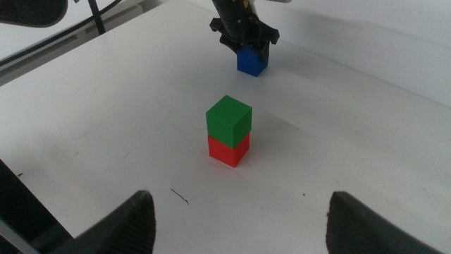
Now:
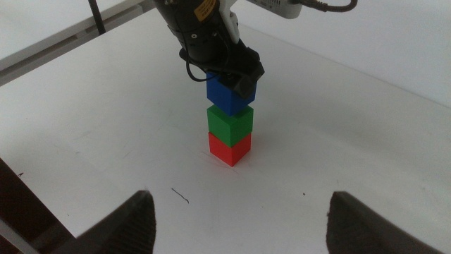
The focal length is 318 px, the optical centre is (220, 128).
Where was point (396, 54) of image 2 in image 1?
[396, 54]
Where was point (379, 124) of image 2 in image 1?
[379, 124]
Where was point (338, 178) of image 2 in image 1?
[338, 178]
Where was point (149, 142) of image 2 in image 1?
[149, 142]
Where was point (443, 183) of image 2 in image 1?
[444, 184]
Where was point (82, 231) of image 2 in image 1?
[81, 231]
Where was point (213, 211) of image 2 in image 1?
[213, 212]
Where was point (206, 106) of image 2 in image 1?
[205, 109]
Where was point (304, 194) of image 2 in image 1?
[303, 195]
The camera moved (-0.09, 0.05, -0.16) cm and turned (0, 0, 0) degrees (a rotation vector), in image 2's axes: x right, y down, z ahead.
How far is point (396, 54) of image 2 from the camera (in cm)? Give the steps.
Same point in image 1: (396, 54)
Lens distortion: small
With the camera's turn undone = (396, 54) rotated by (0, 0, 0) degrees = (396, 54)
Parallax in x = 396 - 396 = 0 px, too small to triangulate
Estimated depth: about 62.8 cm
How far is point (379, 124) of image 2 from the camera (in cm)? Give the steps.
Same point in image 1: (379, 124)
Lens distortion: small
With the camera's turn undone = (379, 124) rotated by (0, 0, 0) degrees = (379, 124)
Parallax in x = 379 - 379 = 0 px, too small to triangulate
Estimated depth: about 58.3 cm
